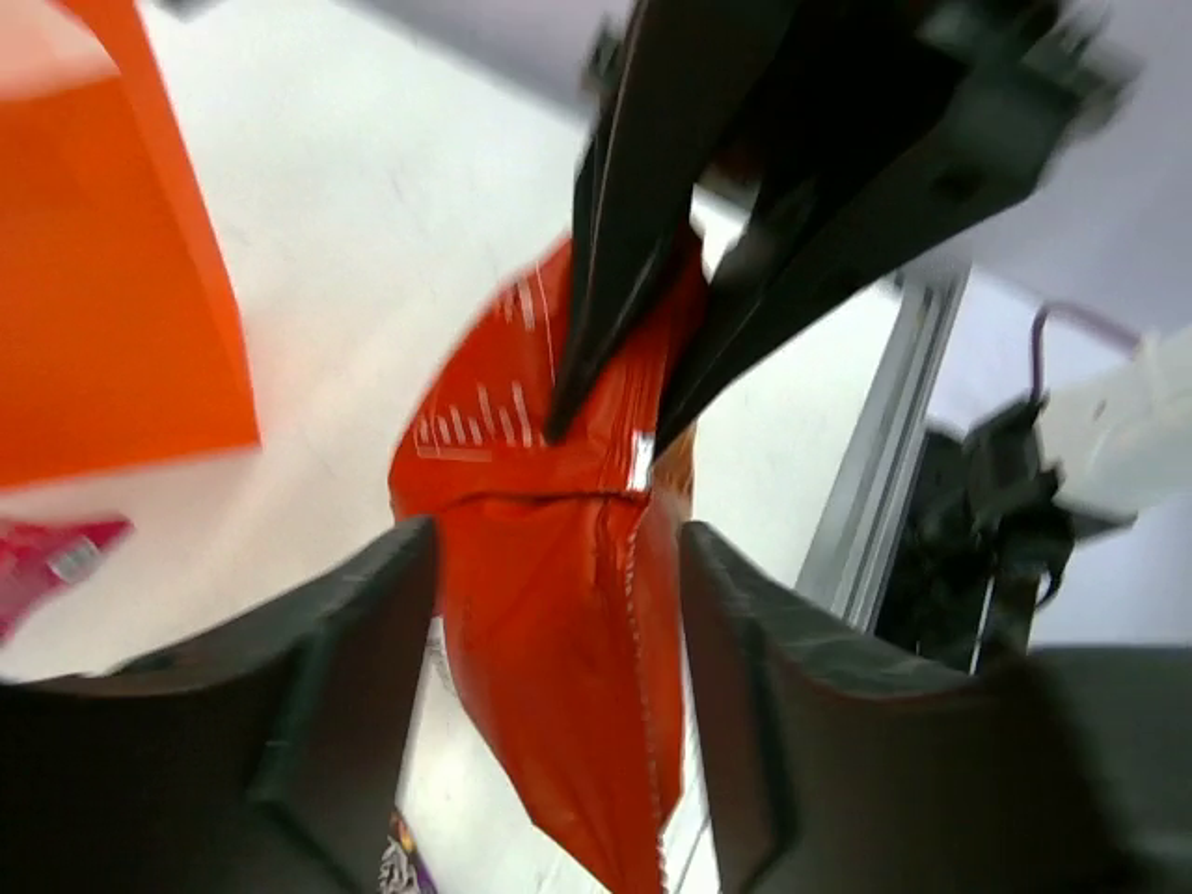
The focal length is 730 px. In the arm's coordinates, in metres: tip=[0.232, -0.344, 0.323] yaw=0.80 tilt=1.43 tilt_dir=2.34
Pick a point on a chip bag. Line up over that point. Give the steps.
Chip bag: pixel (561, 531)
Where the gripper would land: (546, 558)
Gap right in the picture ≈ 0.002 m
Gap up in the picture ≈ 0.006 m
Picture right, in the arm's axes = (cos(yaw), sin(yaw)) = (cos(0.80), sin(0.80)) = (0.697, 0.717)
Picture up, in the arm's axes = (-sin(yaw), cos(yaw)) = (-0.717, 0.697)
Move = gap right × picture right + gap up × picture up = 0.002 × (0.697, 0.717) + 0.006 × (-0.717, 0.697) = (-0.003, 0.006) m
Target = tip + move = (0.232, -0.344) + (-0.003, 0.006) = (0.229, -0.338) m
Length of the move = √((-0.003)² + 0.006²) = 0.007 m
Lined up already (within 0.02 m)? 0.007 < 0.02, so yes
